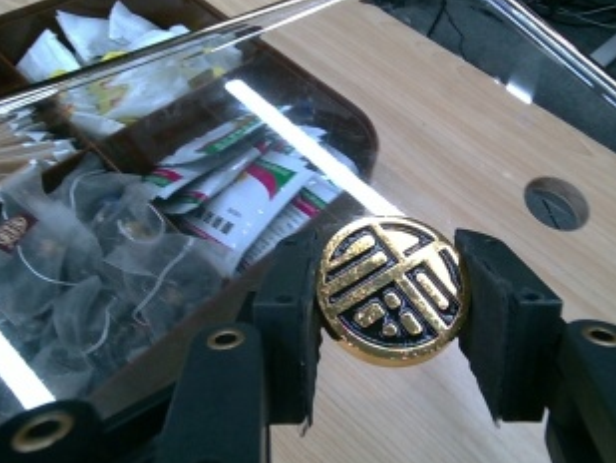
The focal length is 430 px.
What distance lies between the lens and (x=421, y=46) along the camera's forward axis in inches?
15.77

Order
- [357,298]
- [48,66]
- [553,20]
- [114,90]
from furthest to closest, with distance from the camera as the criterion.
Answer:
[553,20], [48,66], [114,90], [357,298]

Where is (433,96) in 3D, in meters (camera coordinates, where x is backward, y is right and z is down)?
(-0.363, 0.108, -0.116)

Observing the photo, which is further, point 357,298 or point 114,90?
point 114,90

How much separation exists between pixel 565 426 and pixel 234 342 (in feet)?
0.178

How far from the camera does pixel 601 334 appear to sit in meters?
0.064

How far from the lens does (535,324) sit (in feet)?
0.225

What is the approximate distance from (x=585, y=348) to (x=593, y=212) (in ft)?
0.975

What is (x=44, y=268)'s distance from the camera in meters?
0.210

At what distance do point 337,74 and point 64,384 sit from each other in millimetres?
302

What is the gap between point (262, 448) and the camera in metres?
0.050

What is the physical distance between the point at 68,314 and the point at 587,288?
29.8cm

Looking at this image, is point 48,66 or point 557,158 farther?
point 557,158

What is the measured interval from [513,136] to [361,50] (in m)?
0.157

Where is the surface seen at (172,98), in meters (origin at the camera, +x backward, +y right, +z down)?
(-0.278, -0.083, -0.082)

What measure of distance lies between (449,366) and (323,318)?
18.3cm

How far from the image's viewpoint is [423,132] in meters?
0.341

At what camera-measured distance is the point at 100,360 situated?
19.6 cm

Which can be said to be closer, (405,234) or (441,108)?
(405,234)

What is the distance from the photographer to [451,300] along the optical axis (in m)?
0.087

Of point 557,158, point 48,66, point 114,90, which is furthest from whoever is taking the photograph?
point 557,158

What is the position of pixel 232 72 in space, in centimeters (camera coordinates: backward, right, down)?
(-30.3, -5.1, -10.8)

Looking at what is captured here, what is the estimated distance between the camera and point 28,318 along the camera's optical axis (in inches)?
7.99
